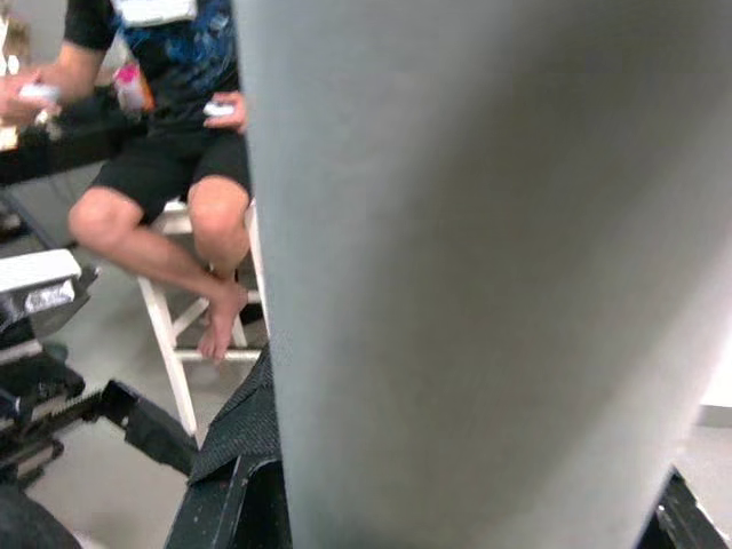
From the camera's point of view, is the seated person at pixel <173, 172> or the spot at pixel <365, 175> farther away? The seated person at pixel <173, 172>
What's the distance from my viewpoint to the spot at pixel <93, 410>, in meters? ~0.24 m
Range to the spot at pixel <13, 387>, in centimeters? ~21 cm
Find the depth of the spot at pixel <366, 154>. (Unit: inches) ~2 in
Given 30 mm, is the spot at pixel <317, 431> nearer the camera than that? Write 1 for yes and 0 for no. 0
